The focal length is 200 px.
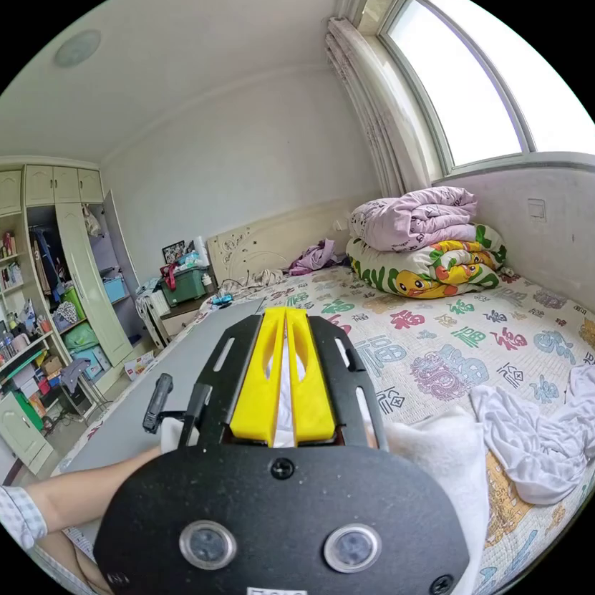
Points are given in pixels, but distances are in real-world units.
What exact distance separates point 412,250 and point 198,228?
265.0 centimetres

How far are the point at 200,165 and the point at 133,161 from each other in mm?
1329

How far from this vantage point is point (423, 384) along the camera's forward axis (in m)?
0.461

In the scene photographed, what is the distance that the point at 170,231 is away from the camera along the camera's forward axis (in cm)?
252.8

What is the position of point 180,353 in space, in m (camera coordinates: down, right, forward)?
(0.346, -0.744, 1.106)

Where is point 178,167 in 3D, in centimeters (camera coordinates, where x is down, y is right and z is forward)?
(-191.5, -166.3, 224.7)

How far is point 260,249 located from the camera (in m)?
2.578

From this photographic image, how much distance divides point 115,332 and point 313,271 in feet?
10.225

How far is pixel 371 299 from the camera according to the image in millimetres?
1127

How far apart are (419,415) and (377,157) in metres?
2.410

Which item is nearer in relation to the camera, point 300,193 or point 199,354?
point 199,354

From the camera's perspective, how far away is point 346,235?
2.425 meters

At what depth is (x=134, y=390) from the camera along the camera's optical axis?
761mm

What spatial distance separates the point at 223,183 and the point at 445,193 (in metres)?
2.530

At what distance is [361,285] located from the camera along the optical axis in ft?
4.648

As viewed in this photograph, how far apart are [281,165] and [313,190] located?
1.723 ft

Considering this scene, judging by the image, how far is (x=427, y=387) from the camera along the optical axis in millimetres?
446

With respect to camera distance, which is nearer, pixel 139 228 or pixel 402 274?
pixel 402 274

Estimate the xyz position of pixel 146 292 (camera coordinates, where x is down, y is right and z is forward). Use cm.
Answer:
(-9.9, -199.0, 219.9)

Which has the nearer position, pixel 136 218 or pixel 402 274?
pixel 402 274

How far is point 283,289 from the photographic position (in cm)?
187.9
